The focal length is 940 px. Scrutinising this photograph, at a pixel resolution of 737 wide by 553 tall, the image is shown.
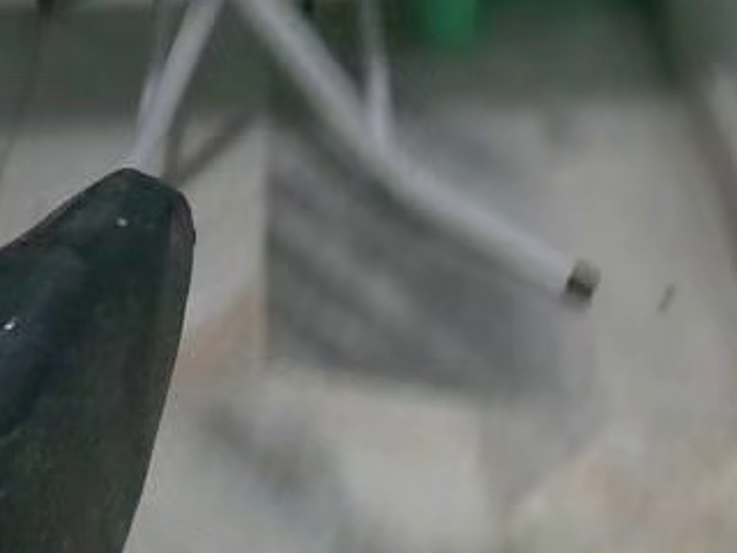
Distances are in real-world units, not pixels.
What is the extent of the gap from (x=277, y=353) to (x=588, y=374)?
287 millimetres

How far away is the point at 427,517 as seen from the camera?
80.2 cm

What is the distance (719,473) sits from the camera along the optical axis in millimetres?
814

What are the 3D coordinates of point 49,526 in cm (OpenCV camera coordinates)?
(-2.2, 1.7, 7.1)

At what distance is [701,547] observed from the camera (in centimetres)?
78.1

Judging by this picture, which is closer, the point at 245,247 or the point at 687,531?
the point at 687,531

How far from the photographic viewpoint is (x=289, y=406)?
857 mm

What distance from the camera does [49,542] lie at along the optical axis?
7.1cm

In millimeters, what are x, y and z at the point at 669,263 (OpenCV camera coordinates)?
(301, -13, 925)

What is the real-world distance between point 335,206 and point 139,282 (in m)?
0.89

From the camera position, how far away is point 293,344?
0.89 m

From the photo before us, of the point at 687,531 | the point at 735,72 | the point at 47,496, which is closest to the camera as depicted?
the point at 47,496

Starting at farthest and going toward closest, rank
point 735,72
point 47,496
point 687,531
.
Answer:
point 735,72
point 687,531
point 47,496

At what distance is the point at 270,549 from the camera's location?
2.591 feet

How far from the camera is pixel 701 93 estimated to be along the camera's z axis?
100.0cm

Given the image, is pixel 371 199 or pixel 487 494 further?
pixel 371 199

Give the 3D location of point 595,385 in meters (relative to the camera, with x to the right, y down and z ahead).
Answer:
(0.207, 0.099, 0.859)

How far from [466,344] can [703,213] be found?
11.79 inches

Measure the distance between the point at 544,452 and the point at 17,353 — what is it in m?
0.80

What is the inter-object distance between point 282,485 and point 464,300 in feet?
0.79

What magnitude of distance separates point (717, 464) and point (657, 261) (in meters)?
0.21

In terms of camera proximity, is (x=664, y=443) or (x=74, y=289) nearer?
(x=74, y=289)

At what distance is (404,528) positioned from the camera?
797 mm
